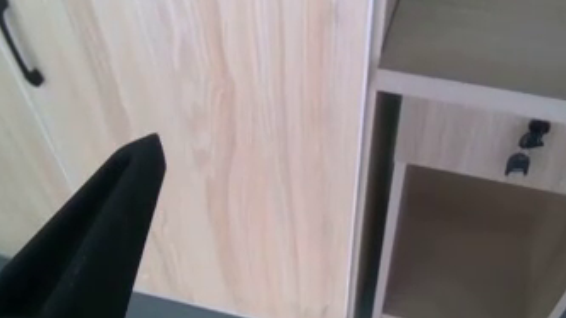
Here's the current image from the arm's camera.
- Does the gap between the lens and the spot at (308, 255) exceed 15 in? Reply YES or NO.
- YES
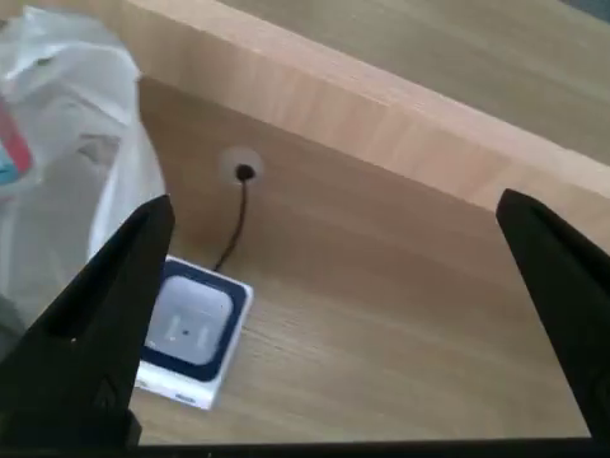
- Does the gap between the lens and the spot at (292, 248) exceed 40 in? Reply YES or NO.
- NO
